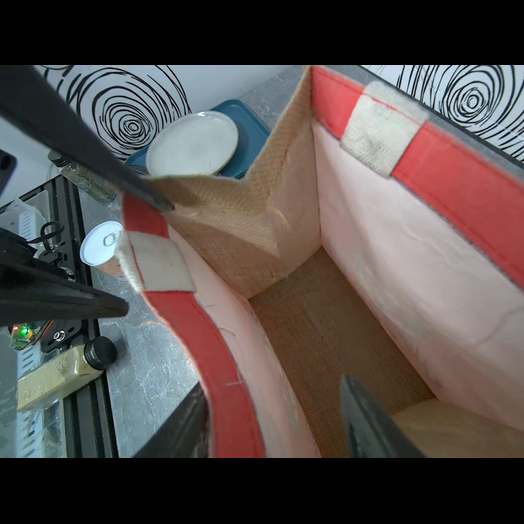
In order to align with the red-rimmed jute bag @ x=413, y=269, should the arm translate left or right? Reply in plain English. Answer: My answer: right.
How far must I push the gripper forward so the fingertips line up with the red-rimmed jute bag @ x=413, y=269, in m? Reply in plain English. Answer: Approx. 0.082 metres.
